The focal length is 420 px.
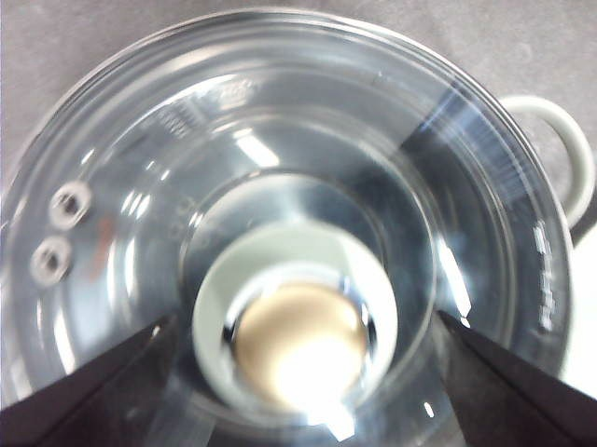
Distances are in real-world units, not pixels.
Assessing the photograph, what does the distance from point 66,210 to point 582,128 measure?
1.157 ft

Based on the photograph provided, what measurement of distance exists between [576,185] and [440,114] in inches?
3.01

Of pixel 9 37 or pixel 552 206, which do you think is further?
pixel 9 37

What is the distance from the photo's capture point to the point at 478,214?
21.1 centimetres

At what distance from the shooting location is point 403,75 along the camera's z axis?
18.4 cm

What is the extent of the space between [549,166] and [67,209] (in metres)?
0.32

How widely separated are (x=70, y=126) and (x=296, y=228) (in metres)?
0.10

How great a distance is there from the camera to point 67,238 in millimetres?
185

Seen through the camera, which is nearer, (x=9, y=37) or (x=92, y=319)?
(x=92, y=319)

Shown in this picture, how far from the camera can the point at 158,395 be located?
0.11 metres

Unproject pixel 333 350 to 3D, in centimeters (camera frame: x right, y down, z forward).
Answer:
(0.7, 3.8, 12.5)

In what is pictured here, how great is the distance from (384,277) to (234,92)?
0.357 feet

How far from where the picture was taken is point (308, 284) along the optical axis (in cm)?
12.3

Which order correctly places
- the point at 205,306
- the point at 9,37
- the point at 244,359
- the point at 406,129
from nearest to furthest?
the point at 244,359 < the point at 205,306 < the point at 406,129 < the point at 9,37

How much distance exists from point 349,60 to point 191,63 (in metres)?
0.07

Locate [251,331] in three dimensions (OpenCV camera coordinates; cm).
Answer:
(-1.7, 3.2, 12.3)

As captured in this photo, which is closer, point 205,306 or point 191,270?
point 205,306

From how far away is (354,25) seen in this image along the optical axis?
6.81 inches

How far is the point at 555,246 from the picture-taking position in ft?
0.62

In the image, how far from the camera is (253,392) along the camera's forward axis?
12.5 centimetres

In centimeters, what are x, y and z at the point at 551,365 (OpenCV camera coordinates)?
(10.5, 6.2, 18.5)

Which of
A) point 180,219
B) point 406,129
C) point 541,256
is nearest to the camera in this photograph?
point 541,256

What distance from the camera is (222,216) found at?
27.0 centimetres
